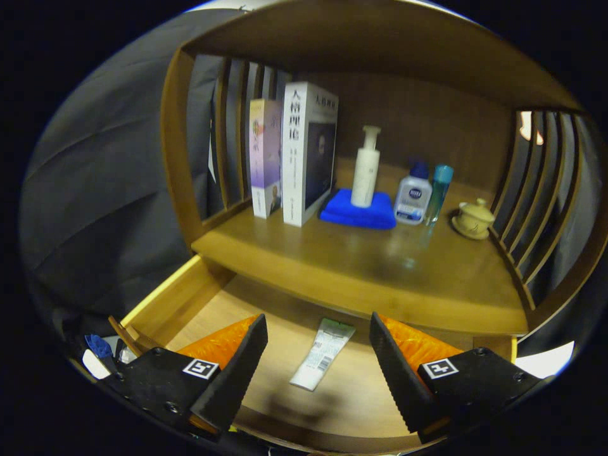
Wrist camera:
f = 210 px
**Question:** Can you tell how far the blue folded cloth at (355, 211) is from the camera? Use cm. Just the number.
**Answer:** 34.9

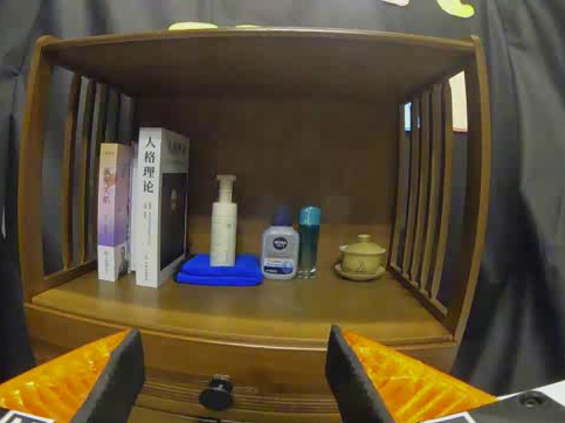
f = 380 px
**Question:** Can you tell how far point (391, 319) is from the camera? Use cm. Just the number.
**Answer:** 46.4

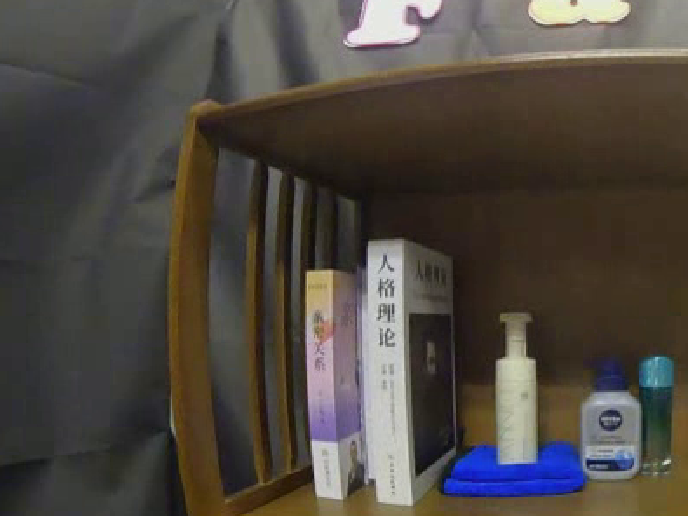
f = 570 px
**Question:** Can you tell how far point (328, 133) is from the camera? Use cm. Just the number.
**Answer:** 51.8

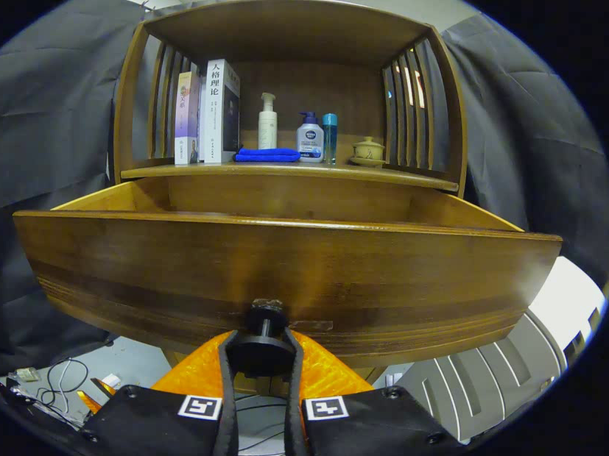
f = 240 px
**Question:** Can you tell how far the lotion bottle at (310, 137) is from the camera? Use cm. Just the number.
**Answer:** 50.1

